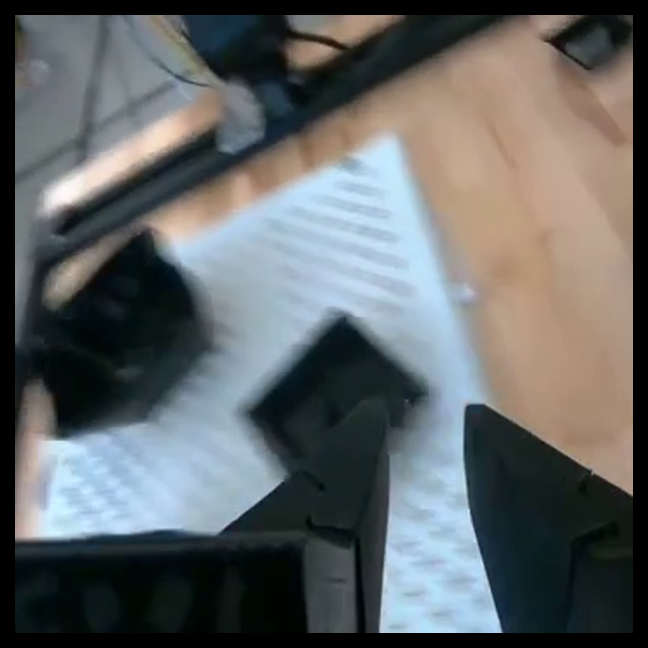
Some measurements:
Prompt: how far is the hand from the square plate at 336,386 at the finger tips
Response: Close to 0.119 metres.

